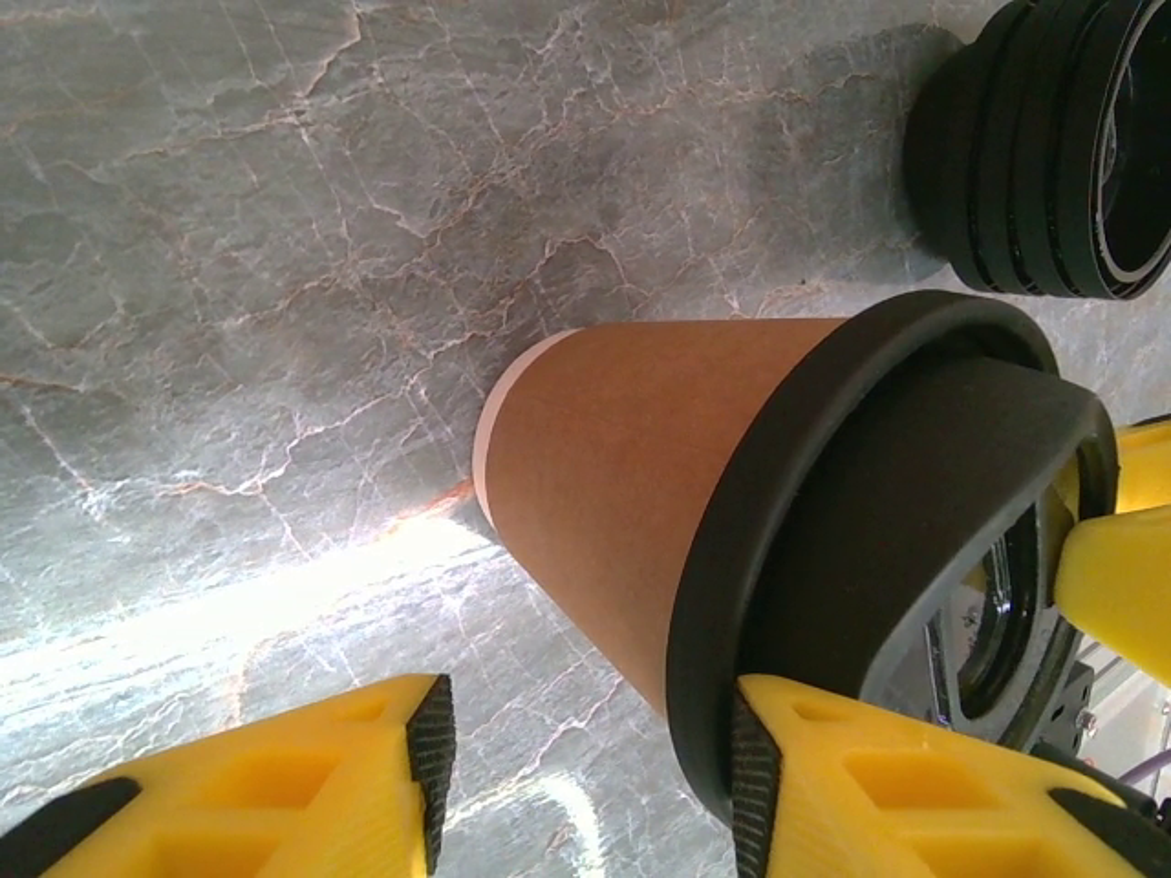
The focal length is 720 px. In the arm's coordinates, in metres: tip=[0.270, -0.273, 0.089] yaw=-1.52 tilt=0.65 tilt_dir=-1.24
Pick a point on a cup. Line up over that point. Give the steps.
Cup: at (623, 483)
Going straight down, the gripper lands at: (370, 519)
Gap right in the image ~ 0.016 m
Gap up in the image ~ 0.023 m
Image right, in the arm's axes = (cos(yaw), sin(yaw)) = (cos(-1.52), sin(-1.52)) = (0.051, -0.999)
Image up, in the arm's axes = (-sin(yaw), cos(yaw)) = (0.999, 0.051)
Move = gap right * image right + gap up * image up = 0.016 * (0.051, -0.999) + 0.023 * (0.999, 0.051) = (0.024, -0.015) m
Goal = tip + move = (0.270, -0.273) + (0.024, -0.015) = (0.294, -0.288) m
Length of the move = sqrt(0.024**2 + (-0.015)**2) = 0.028 m
Lined up before the move (within 0.02 m)? 0.028 >= 0.02, so no
